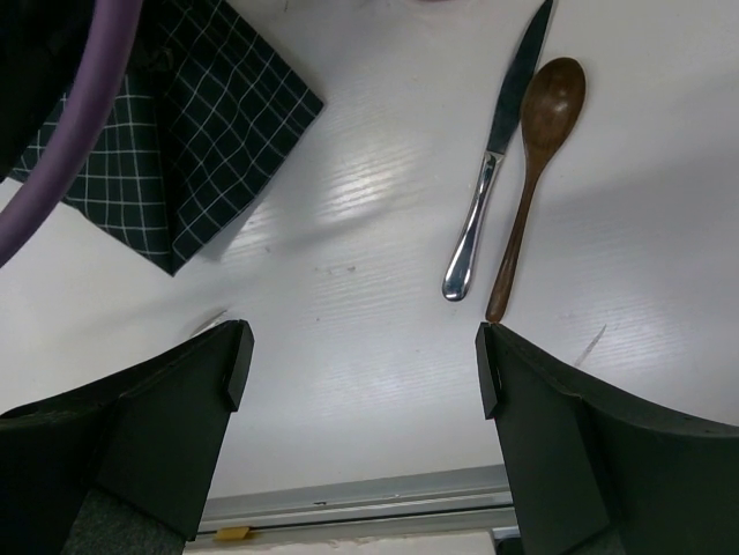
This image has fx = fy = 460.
**Question:** Suppose the left side of the image were blacked out. Would the brown spoon at <555, 93> be hidden? Answer in JSON.
**Answer:** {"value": "no"}

**Question:** Where, right or left, would the cloth at <206, 120> be in a top-bottom flipped copy of the picture? Answer in JSON.
**Answer:** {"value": "left"}

